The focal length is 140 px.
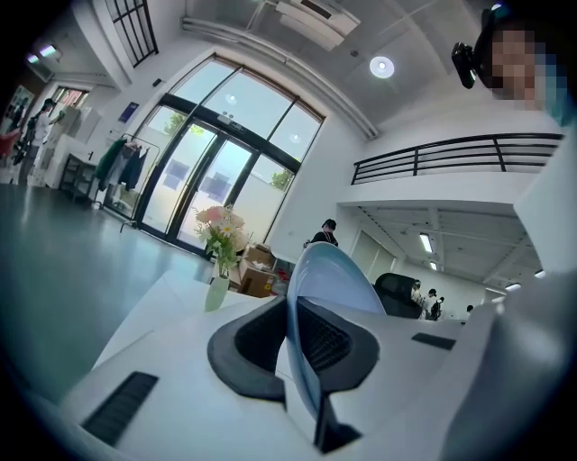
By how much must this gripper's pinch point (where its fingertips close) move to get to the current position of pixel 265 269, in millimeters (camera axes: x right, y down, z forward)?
(-379, 574, 1968)

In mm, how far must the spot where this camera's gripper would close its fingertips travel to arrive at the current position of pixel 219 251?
284

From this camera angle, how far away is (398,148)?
2.333 m

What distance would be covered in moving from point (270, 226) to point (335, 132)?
3.012m

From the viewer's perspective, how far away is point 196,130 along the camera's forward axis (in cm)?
204.4

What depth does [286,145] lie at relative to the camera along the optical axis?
2.876 m

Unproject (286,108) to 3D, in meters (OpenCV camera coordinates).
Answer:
(-0.070, -3.033, 2.718)

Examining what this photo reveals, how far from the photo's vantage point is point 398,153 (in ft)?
7.328

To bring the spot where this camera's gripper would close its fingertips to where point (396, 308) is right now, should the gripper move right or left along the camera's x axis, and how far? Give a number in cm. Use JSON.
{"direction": "right", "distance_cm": 70.9}

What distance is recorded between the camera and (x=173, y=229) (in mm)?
2117

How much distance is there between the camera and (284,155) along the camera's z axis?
2.858m

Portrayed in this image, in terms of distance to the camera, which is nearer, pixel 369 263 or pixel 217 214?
pixel 217 214

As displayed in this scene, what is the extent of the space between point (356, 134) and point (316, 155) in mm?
1780

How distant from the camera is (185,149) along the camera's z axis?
2027 millimetres

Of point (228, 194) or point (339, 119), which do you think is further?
point (339, 119)

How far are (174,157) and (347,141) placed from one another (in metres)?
4.138

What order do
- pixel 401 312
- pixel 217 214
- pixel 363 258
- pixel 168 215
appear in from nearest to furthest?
1. pixel 217 214
2. pixel 401 312
3. pixel 168 215
4. pixel 363 258

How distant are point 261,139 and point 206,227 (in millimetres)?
3035

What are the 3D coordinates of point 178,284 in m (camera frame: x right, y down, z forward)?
(-0.390, 0.196, 0.386)

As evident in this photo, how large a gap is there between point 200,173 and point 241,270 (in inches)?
77.63

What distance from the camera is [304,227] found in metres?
2.937

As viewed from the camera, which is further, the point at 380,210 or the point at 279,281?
the point at 380,210

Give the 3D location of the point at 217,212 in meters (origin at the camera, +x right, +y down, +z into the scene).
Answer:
(-0.167, -0.042, 0.296)

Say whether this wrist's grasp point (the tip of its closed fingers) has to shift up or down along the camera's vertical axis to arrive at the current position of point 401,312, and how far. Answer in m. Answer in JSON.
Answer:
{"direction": "down", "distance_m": 0.478}

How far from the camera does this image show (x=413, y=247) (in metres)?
3.910

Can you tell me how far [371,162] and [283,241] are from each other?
9.696 feet

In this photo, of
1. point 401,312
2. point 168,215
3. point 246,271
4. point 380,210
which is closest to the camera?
point 401,312
